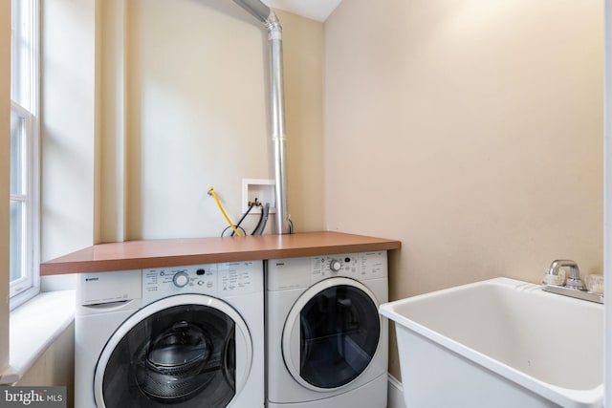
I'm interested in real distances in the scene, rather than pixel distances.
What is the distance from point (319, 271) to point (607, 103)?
3.60ft

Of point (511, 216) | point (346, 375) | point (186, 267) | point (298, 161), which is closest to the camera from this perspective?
point (511, 216)

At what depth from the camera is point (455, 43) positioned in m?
1.08

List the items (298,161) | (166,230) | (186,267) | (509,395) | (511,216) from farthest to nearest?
(298,161), (166,230), (186,267), (511,216), (509,395)

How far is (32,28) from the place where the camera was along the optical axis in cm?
126

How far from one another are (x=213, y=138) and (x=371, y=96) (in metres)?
1.08

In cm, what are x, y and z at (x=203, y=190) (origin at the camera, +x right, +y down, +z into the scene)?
(-70, -9, 177)

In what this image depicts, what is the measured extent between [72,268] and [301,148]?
1.55 metres

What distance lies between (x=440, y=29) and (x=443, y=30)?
0.02 meters

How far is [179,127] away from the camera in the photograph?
1721mm

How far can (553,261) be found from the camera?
762mm

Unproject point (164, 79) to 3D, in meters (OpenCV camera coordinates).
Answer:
(-0.92, -0.81, 1.69)

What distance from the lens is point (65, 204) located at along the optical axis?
1.32 metres

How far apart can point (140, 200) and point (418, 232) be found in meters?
1.65

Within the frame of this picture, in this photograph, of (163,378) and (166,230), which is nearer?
(163,378)

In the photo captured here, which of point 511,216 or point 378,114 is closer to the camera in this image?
point 511,216

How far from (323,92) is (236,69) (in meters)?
0.70

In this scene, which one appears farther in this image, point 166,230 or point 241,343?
point 166,230

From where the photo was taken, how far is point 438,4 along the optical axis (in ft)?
3.77

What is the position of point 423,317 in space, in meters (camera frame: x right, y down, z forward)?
(0.33, 0.33, 0.74)

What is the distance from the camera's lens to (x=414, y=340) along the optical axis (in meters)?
0.61

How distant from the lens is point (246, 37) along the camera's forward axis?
1.89m

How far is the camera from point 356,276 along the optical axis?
1.32 meters
